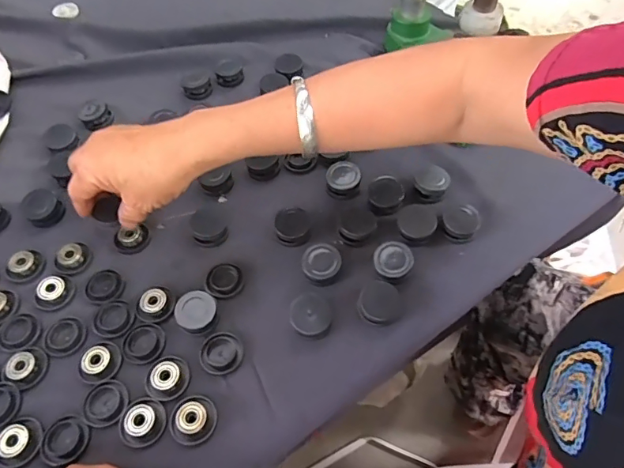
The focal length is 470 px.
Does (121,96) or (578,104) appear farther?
(121,96)

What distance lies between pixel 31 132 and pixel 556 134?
53.2 centimetres

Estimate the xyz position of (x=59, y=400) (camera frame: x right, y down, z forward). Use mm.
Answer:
(-193, 127, 363)

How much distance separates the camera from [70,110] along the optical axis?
0.548 m

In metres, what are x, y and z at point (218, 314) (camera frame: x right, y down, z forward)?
(-0.078, 0.067, 0.398)

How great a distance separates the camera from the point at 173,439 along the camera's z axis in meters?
0.341

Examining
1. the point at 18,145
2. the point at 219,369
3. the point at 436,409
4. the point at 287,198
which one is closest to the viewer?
the point at 219,369

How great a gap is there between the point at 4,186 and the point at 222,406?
0.334 m

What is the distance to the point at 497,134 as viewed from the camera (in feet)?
1.138

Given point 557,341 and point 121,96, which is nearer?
point 557,341

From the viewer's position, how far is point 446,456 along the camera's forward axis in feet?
2.558

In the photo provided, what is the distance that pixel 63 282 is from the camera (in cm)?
41.6

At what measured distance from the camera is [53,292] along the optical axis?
40.9 cm

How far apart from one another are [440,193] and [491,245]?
66mm

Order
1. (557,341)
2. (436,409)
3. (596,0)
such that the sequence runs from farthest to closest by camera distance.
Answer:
(596,0) > (436,409) > (557,341)

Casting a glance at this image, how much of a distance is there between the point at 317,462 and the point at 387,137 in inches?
23.82

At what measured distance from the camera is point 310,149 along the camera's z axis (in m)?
0.362

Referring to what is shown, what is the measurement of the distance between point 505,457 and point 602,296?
61.6 cm

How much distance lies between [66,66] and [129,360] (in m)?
0.401

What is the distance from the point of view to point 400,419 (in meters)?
0.812

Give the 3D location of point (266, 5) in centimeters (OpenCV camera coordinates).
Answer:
(-6.3, -31.7, 65.8)

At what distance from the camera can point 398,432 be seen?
800mm
